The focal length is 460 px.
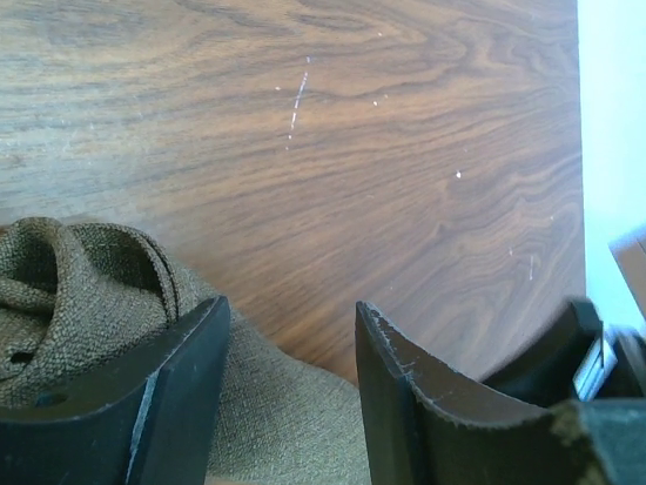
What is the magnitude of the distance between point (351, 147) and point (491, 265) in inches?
7.76

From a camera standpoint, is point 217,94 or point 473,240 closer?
point 217,94

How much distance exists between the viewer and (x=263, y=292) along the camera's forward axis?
0.187 metres

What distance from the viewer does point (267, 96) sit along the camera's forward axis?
18.4cm

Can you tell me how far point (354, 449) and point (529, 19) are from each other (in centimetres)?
41.5

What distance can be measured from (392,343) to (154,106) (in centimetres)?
10.7

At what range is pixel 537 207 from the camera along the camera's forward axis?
1.491 ft

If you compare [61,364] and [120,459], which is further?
[61,364]

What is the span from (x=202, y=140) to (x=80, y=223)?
52 millimetres

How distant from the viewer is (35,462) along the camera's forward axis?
48mm

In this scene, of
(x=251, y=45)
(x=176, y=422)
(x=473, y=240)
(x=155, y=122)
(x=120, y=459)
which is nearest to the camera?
(x=120, y=459)

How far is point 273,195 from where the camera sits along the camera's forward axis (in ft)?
0.619

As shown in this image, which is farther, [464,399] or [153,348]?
[153,348]

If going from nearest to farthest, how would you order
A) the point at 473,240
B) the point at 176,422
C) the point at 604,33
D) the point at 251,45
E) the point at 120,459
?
the point at 120,459, the point at 176,422, the point at 251,45, the point at 473,240, the point at 604,33

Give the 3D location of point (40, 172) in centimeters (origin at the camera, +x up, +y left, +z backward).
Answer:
(1.9, 7.8, -12.3)

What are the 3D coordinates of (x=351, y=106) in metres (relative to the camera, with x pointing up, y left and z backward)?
(0.067, -0.014, -0.226)

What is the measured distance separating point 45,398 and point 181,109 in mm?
109

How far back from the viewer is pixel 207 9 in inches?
6.36

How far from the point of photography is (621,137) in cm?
61.0

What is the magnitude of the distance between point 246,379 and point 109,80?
10.6 centimetres

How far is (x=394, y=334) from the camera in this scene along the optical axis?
113 mm

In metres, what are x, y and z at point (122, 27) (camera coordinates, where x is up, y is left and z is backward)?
(0.067, 0.062, -0.139)

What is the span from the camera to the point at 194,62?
15.8cm
